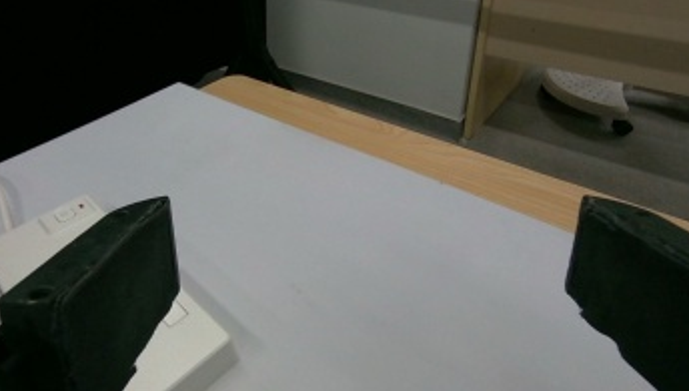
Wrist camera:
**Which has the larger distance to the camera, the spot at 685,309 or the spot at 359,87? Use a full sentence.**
Measured from the camera, the farther of the spot at 685,309 and the spot at 359,87 is the spot at 359,87.

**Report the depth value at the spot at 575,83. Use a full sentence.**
The z-distance from the camera to the spot at 575,83 is 165.5 centimeters.

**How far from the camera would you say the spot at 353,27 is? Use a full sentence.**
The distance between the lens and the spot at 353,27 is 154.4 centimeters.

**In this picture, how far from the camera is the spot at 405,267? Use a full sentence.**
The spot at 405,267 is at a depth of 33.3 centimeters.

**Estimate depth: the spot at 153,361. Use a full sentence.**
In this image, the depth of the spot at 153,361 is roughly 24.9 centimeters.

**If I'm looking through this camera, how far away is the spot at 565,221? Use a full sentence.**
Relative to the camera, the spot at 565,221 sits at a depth of 39.3 centimeters.

